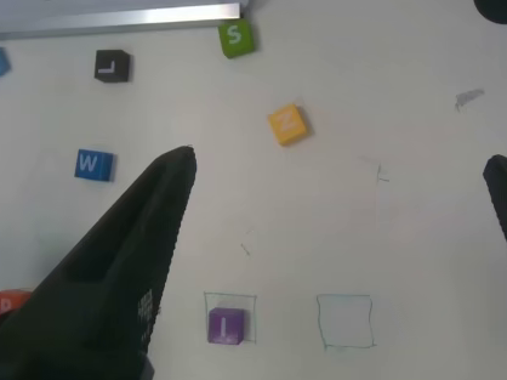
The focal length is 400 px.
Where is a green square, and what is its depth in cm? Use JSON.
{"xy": [237, 44], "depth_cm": 37.9}
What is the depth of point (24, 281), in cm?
41.4
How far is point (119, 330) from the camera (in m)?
0.08
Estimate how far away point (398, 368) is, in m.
0.35
